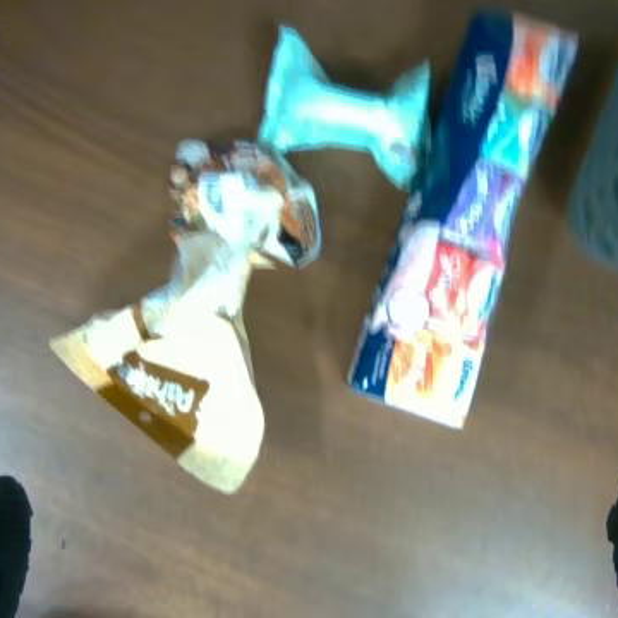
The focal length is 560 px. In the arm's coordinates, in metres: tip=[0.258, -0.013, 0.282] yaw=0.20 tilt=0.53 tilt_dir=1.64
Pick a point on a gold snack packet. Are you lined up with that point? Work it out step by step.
Gold snack packet: at (158, 352)
Where the gripper would land: (305, 388)
Offset right in the picture ~ -0.092 m
Offset up in the picture ~ 0.024 m
Picture right, in the arm's axes = (cos(yaw), sin(yaw)) = (cos(0.20), sin(0.20)) = (0.980, 0.199)
Picture up, in the arm's axes = (-sin(yaw), cos(yaw)) = (-0.199, 0.980)
Move = offset right * picture right + offset up * picture up = -0.092 * (0.980, 0.199) + 0.024 * (-0.199, 0.980) = (-0.095, 0.005) m
New position = tip + move = (0.258, -0.013) + (-0.095, 0.005) = (0.163, -0.008) m
Length of the move = sqrt((-0.095)**2 + 0.005**2) = 0.095 m
Lined up (within 0.02 m)? 0.095 >= 0.02, so no
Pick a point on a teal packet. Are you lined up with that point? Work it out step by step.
Teal packet: at (323, 114)
Where the gripper would land: (305, 388)
Offset right in the picture ~ 0.008 m
Offset up in the picture ~ 0.181 m
Picture right, in the arm's axes = (cos(yaw), sin(yaw)) = (cos(0.20), sin(0.20)) = (0.980, 0.199)
Picture up, in the arm's axes = (-sin(yaw), cos(yaw)) = (-0.199, 0.980)
Move = offset right * picture right + offset up * picture up = 0.008 * (0.980, 0.199) + 0.181 * (-0.199, 0.980) = (-0.028, 0.179) m
New position = tip + move = (0.258, -0.013) + (-0.028, 0.179) = (0.230, 0.166) m
Length of the move = sqrt((-0.028)**2 + 0.179**2) = 0.181 m
Lined up (within 0.02 m)? 0.181 >= 0.02, so no
